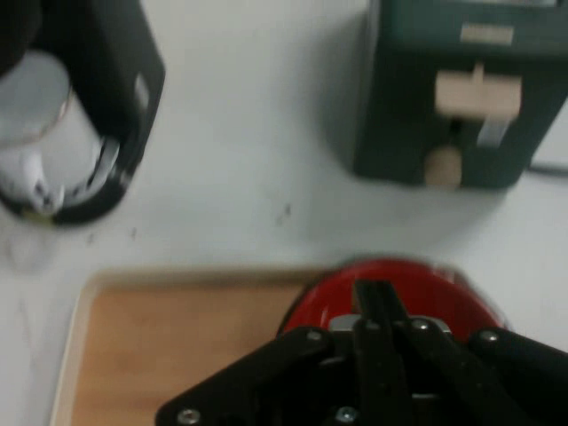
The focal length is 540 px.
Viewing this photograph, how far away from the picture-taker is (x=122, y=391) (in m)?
0.378

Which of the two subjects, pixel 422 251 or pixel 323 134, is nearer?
pixel 422 251

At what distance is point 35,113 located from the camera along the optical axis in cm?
36.5

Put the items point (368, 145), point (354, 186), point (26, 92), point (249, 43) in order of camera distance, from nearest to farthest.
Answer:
point (26, 92)
point (368, 145)
point (354, 186)
point (249, 43)

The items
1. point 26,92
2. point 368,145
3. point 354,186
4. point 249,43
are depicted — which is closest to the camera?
point 26,92

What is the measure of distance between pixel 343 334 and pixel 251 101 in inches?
15.34

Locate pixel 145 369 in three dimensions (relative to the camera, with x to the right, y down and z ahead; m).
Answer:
(-0.099, 0.112, 0.385)

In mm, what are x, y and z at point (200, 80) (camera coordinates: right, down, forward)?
(-81, -127, 518)

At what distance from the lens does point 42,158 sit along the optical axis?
1.258 ft

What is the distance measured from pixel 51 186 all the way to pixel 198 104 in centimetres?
15.8

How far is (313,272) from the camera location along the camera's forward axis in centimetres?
41.7

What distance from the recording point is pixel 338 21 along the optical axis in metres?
0.549

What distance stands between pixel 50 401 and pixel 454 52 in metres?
0.355

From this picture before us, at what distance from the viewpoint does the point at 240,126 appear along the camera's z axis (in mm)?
490

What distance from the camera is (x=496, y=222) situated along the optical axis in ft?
1.421

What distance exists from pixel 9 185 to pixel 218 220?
0.159 m

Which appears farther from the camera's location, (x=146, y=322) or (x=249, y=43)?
(x=249, y=43)

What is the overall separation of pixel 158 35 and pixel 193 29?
0.119ft

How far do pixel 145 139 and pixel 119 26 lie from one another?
0.344 feet

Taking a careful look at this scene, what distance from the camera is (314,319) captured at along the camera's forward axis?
345 millimetres

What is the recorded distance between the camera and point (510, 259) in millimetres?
417

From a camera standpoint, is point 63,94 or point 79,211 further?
point 79,211

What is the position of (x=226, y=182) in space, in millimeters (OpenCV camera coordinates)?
(-50, -26, 461)
